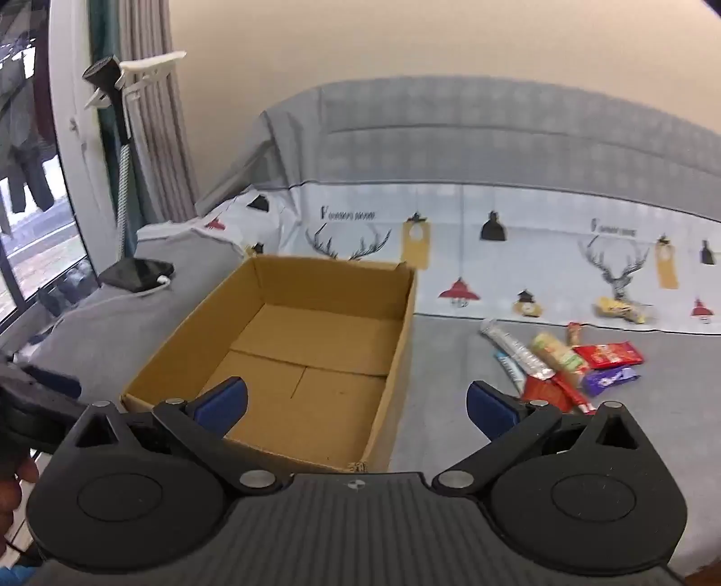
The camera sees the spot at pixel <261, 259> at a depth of 57 cm.
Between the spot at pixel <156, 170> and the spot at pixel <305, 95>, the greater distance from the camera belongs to the spot at pixel <156, 170>.
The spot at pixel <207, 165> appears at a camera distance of 104 cm.
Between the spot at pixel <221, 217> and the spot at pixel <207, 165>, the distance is 54 cm.
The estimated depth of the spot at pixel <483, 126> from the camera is 63 cm.
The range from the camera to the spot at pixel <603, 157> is 57 cm.
